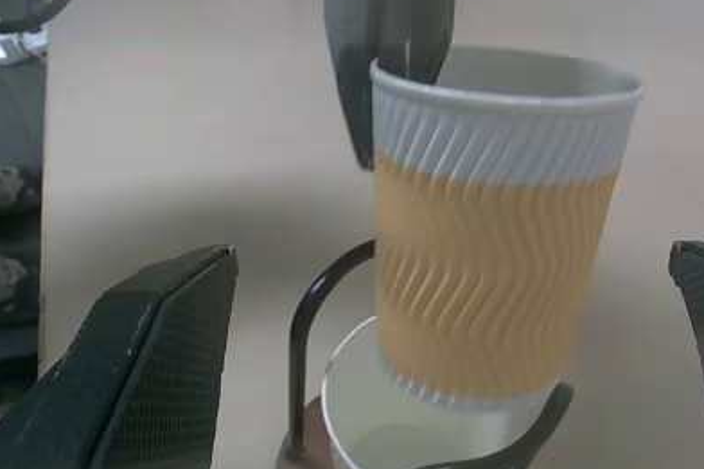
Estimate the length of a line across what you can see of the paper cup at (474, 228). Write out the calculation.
Real size ≈ 5.6 cm
Endpoints: (376, 228), (602, 228)
Size in pixels = 602 − 376 = 226 px
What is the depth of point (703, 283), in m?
0.095
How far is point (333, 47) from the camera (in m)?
0.191
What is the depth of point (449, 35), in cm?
18.7
